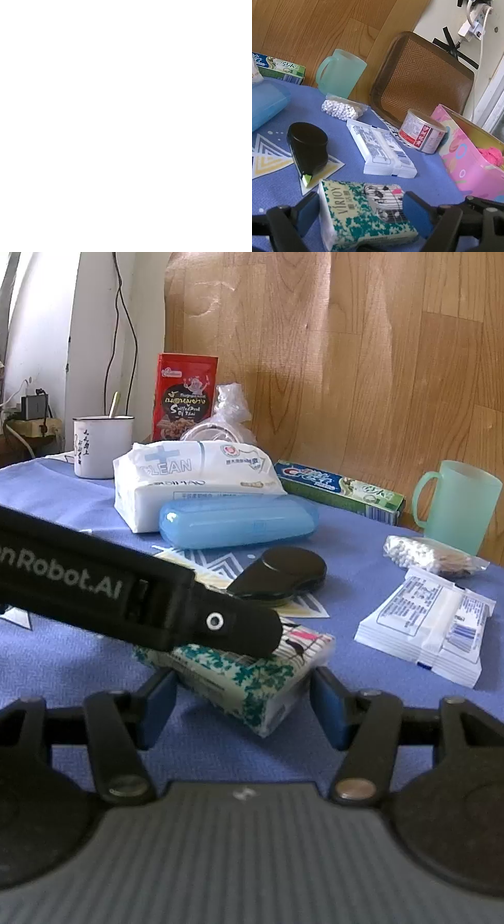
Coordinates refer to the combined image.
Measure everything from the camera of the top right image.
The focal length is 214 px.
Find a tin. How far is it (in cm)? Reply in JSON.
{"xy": [422, 134], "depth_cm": 36.8}
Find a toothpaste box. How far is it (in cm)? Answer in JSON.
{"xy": [280, 67], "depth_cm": 41.0}
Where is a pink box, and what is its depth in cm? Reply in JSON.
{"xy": [494, 170], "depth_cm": 26.6}
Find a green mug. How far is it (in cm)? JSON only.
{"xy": [339, 76], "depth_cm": 42.8}
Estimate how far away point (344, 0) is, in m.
0.422
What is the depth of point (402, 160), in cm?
27.6
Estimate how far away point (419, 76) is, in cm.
56.8
